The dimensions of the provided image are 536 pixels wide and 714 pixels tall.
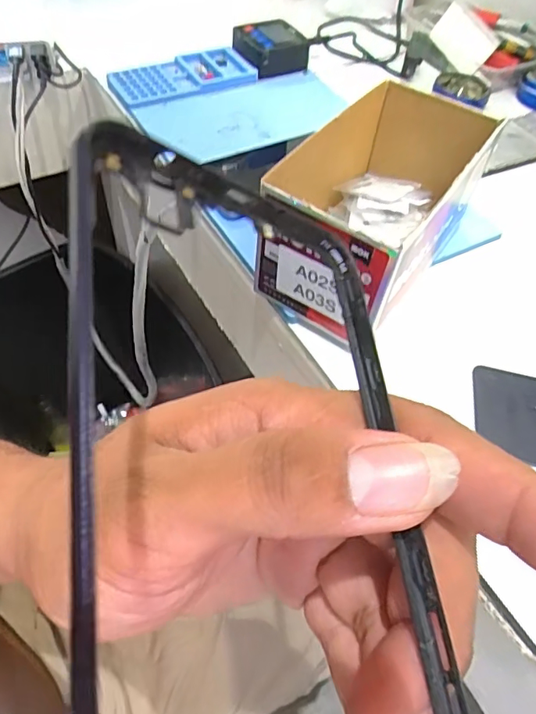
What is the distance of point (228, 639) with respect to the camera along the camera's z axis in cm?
45.8

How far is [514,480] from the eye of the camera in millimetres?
103

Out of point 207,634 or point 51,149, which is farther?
point 51,149

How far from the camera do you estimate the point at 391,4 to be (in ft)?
2.165

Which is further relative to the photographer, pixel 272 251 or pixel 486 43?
pixel 486 43

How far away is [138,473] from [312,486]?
4.1cm

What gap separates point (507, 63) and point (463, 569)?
62.8 cm

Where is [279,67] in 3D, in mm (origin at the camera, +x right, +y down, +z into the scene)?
(13, -321, 564)

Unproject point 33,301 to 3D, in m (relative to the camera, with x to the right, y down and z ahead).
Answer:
(-0.350, -0.082, 0.760)

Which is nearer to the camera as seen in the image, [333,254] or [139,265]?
[333,254]

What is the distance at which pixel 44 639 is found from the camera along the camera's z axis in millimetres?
407

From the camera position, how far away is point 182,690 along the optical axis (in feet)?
1.388

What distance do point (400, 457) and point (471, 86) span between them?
600 millimetres

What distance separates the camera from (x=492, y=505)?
0.342 feet

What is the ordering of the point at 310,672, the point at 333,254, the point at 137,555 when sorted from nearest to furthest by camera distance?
1. the point at 137,555
2. the point at 333,254
3. the point at 310,672

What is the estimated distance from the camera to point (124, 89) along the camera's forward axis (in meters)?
0.539

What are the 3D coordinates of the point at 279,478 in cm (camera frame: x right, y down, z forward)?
(0.2, 2.4, 10.1)

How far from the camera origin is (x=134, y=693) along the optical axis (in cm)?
40.1

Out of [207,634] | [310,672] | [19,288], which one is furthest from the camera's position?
[19,288]

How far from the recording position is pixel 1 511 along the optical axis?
0.529ft

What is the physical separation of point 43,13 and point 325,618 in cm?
82.5

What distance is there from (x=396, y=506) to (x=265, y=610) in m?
0.422
